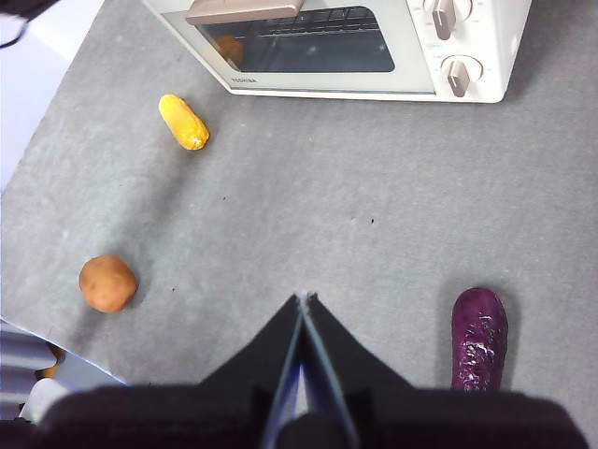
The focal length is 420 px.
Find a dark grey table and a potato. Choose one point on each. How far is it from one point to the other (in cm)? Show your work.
Dark grey table: at (327, 187), depth: about 50.6 cm
Potato: at (107, 283), depth: about 54.0 cm
Difference in the image plane: about 30.4 cm
Depth difference = 54.0 - 50.6 = 3.4 cm
Straight-line distance = sqrt(difference in the image plane^2 + depth difference^2) = sqrt(30.4^2 + 3.4^2) = 30.6 cm
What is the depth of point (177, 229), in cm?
59.1
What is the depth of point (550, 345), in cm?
35.3
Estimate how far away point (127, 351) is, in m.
0.55
